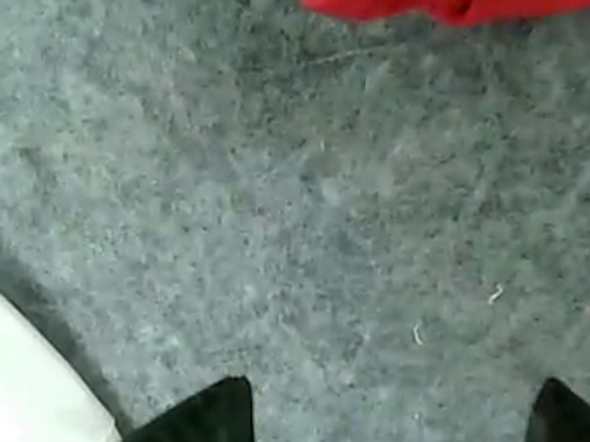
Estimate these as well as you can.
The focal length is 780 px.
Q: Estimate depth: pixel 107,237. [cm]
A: Approximately 16.9 cm.
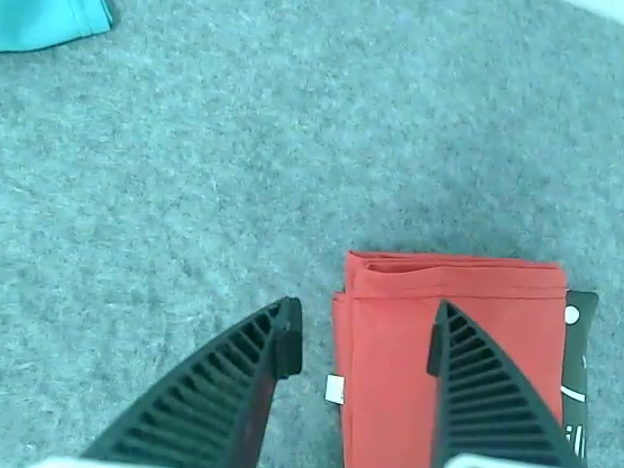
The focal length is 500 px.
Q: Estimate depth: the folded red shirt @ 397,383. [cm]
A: Approximately 28.3 cm.
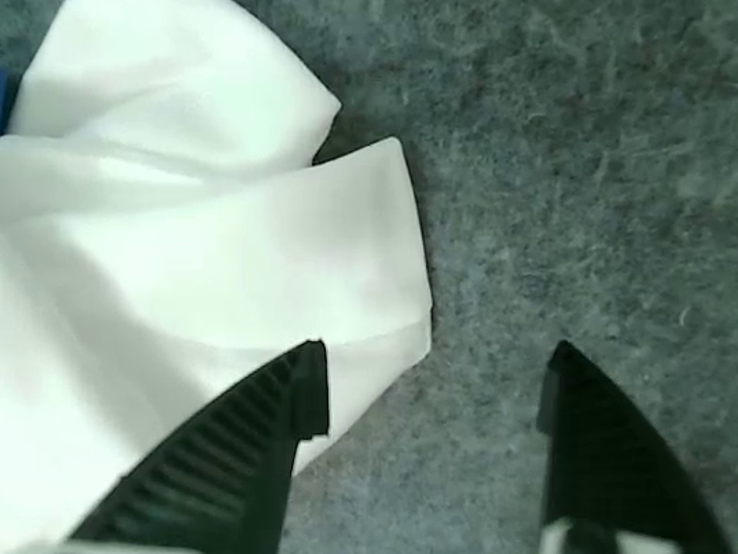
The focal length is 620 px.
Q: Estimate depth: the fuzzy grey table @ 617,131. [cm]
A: Approximately 15.6 cm.
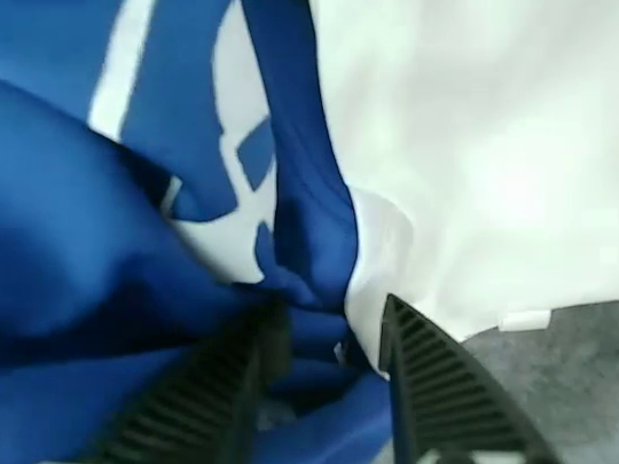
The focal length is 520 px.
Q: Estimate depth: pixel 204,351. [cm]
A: Approximately 10.8 cm.
